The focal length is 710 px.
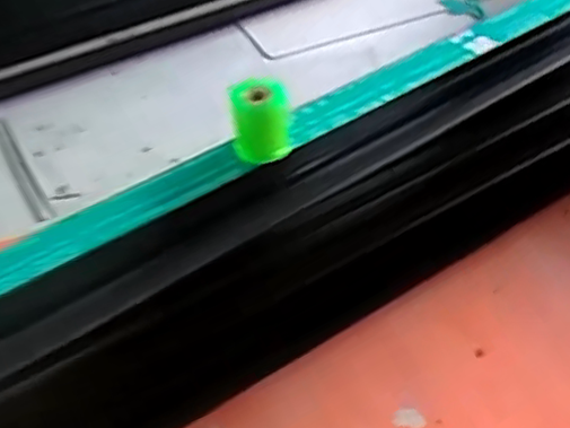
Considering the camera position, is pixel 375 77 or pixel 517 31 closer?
pixel 375 77

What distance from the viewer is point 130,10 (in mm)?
1278

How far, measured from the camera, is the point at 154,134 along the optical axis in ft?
3.997

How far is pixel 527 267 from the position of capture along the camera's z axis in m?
0.932

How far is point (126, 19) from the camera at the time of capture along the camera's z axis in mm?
1281

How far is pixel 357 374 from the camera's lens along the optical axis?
0.832 m

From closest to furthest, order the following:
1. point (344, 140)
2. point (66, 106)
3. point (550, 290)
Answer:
point (344, 140) → point (550, 290) → point (66, 106)

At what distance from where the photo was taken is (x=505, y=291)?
900 millimetres

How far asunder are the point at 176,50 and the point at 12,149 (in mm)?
374

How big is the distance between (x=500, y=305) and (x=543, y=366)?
0.304 ft

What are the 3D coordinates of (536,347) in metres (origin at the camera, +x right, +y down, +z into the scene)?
(0.301, 0.160, 0.843)

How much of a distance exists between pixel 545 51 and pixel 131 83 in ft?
2.539

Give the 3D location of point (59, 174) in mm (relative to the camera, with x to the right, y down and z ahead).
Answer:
(-355, -62, 1133)

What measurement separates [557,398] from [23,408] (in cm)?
56.0

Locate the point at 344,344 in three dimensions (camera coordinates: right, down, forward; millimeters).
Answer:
(73, 159, 867)

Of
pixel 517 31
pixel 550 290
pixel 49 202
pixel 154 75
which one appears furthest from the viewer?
pixel 154 75

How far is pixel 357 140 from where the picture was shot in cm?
67.8

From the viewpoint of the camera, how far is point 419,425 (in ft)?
2.581

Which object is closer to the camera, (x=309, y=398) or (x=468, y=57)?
(x=468, y=57)

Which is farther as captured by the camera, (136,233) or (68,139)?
(68,139)

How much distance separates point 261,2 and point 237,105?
894 mm

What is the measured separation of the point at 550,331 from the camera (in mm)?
856

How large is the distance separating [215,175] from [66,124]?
67.6cm
